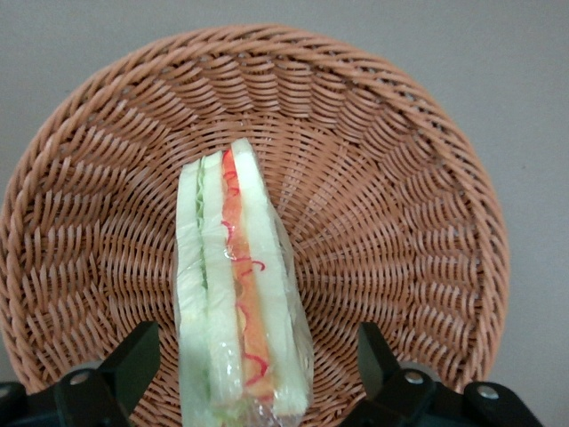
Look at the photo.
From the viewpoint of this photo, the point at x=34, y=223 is 19.6 centimeters away.
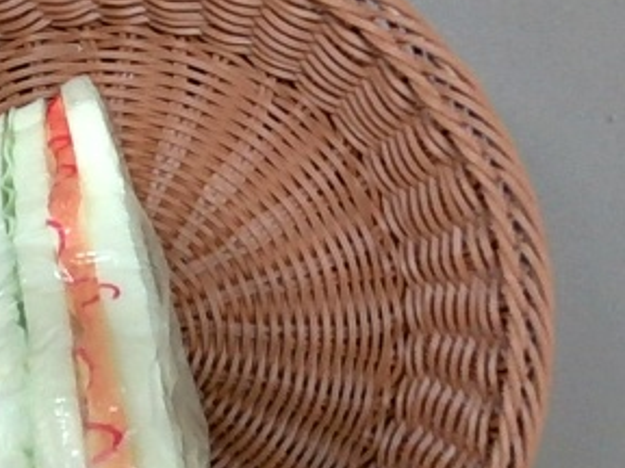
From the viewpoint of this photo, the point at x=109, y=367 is 21.1 centimeters away.
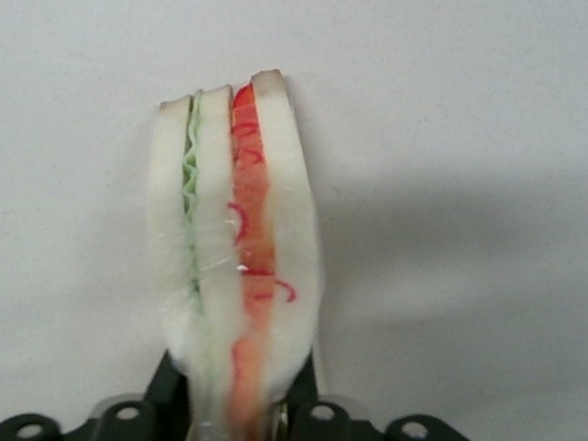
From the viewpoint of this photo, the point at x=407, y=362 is 21.7 centimeters away.
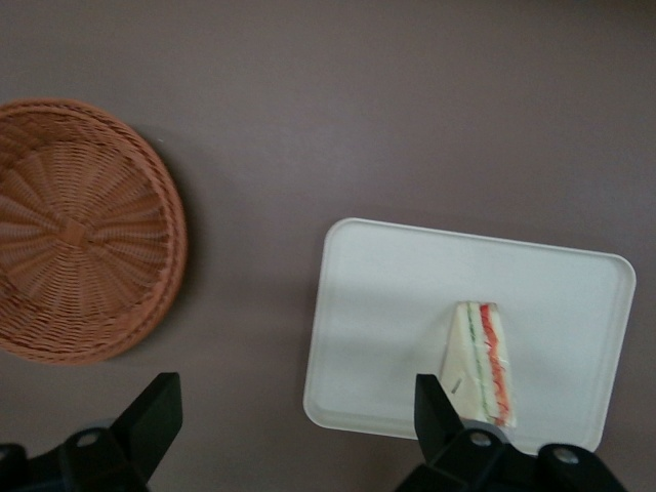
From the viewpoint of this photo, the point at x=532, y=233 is 48.1 centimeters away.
